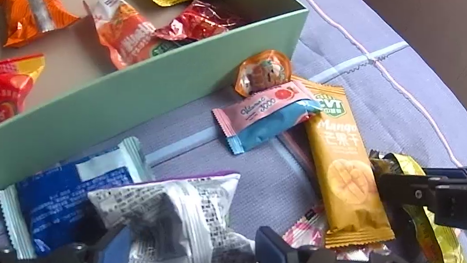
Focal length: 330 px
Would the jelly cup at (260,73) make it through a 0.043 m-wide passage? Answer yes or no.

Yes

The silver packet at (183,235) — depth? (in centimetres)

14.1 cm

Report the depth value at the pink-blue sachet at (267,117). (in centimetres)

21.8 cm

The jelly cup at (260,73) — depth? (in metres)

0.231 m

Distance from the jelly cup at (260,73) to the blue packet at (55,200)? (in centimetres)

16.4 cm

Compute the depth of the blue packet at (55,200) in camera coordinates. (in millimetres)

177 mm

